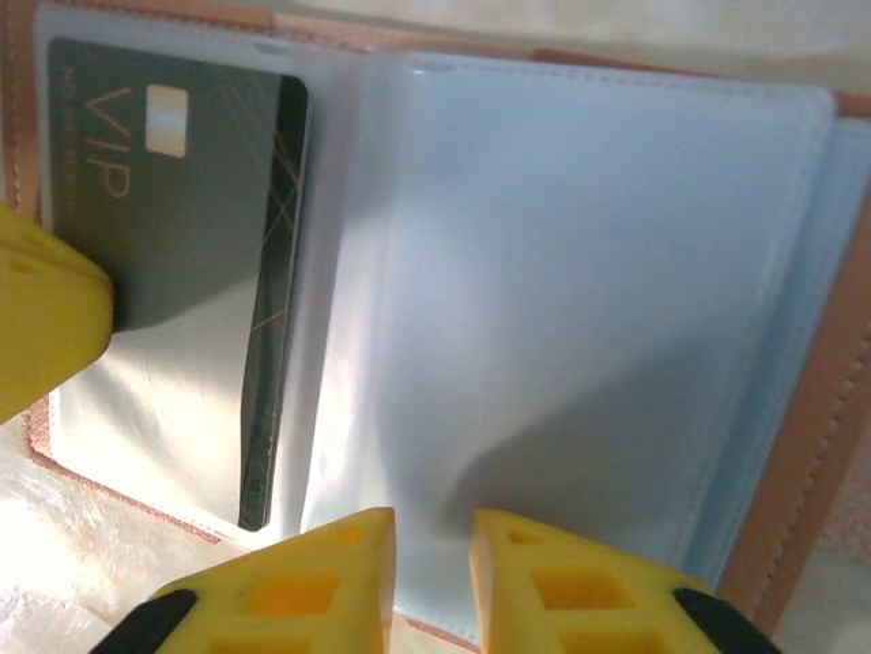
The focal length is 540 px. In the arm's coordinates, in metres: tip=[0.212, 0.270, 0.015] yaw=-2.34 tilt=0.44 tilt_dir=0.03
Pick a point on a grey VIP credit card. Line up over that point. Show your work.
Grey VIP credit card: pixel (180, 153)
Going straight down, the gripper lands at: (439, 535)
Offset right in the picture ≈ -0.046 m
Offset up in the picture ≈ 0.067 m
Picture right, in the arm's axes = (cos(yaw), sin(yaw)) = (cos(-2.34), sin(-2.34)) = (-0.696, -0.718)
Picture up, in the arm's axes = (-sin(yaw), cos(yaw)) = (0.718, -0.696)
Move = offset right × picture right + offset up × picture up = -0.046 × (-0.696, -0.718) + 0.067 × (0.718, -0.696) = (0.080, -0.014) m
Goal = tip + move = (0.212, 0.270) + (0.080, -0.014) = (0.292, 0.256) m
Distance to move = √(0.080² + (-0.014)²) = 0.081 m
Lined up before the move (within 0.02 m)? 0.081 ≥ 0.02, so no
